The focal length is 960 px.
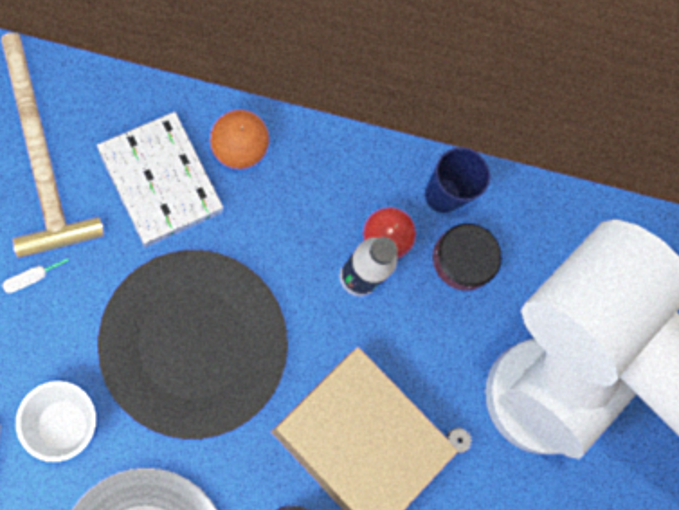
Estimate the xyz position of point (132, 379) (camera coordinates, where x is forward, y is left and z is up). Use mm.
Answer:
(1175, 254, -152)

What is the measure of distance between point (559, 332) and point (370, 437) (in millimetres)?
313

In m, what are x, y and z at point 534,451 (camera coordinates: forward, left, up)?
(1.233, -0.239, -0.242)

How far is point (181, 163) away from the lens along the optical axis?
1.231 m

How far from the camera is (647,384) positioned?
0.963 metres

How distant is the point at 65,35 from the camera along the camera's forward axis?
7.068 feet

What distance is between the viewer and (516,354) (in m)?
1.244

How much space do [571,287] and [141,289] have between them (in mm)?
545

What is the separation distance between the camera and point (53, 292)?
1.191m

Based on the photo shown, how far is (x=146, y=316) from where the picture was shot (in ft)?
3.942

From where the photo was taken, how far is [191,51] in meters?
2.200

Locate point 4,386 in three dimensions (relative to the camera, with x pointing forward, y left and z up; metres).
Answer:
(1.155, 0.408, -0.160)

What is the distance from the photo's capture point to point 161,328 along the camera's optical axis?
1201mm

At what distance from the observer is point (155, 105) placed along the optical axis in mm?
1272
